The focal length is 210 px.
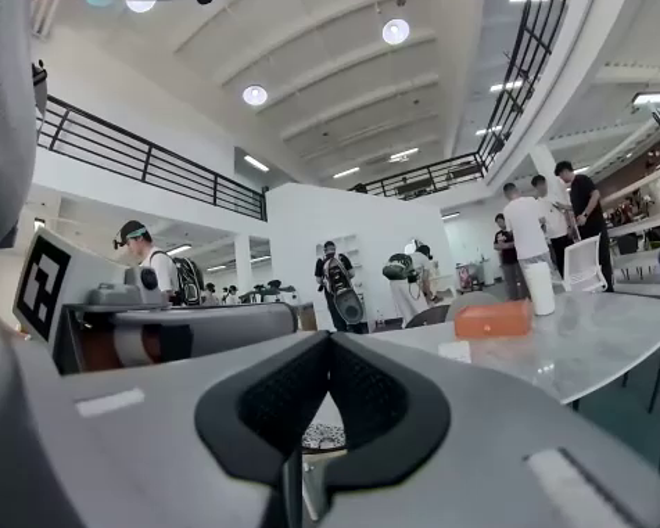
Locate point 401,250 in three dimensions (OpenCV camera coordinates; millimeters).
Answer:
(1357, -243, 3847)

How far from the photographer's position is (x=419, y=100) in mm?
4965

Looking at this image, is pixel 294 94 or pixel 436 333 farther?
pixel 294 94

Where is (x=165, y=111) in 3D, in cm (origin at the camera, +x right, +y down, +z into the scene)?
(-328.2, -282.7, 277.4)

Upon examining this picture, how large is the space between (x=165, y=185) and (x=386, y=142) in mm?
7228

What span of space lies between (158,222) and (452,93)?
24.887 feet

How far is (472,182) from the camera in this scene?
469.5 centimetres

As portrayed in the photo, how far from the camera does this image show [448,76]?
147.03 inches

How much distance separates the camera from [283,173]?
268.72 inches

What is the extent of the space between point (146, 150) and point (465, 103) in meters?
7.420

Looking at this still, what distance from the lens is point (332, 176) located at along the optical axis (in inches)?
334.74

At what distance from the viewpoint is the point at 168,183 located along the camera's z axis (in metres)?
2.978

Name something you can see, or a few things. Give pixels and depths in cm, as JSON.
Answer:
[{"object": "small white container", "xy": [452, 352], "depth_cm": 42.1}, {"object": "orange box", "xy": [494, 319], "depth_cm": 56.1}]

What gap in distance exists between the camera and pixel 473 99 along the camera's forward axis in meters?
4.591

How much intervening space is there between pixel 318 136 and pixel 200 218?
5.040 m

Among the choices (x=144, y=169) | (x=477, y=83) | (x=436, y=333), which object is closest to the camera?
(x=436, y=333)

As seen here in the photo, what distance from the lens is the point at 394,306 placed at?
12.876ft

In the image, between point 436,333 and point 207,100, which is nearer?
point 436,333
